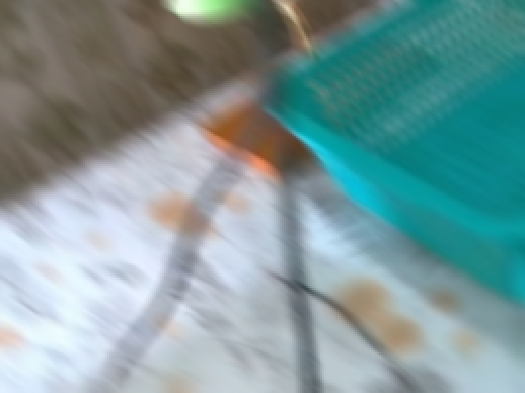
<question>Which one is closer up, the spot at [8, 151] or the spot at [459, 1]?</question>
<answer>the spot at [459, 1]</answer>
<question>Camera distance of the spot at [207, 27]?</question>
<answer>0.805 m</answer>
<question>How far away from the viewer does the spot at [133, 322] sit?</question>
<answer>0.515 m</answer>
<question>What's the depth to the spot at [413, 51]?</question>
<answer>0.558 m</answer>
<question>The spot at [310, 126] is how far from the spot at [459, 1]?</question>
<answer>0.216 m</answer>
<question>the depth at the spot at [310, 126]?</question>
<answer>0.451 m</answer>
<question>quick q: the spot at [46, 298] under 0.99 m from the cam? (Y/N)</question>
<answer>Y</answer>
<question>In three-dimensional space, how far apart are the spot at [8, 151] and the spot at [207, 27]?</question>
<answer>0.255 m</answer>
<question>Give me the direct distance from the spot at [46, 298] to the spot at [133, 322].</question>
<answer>0.094 m</answer>
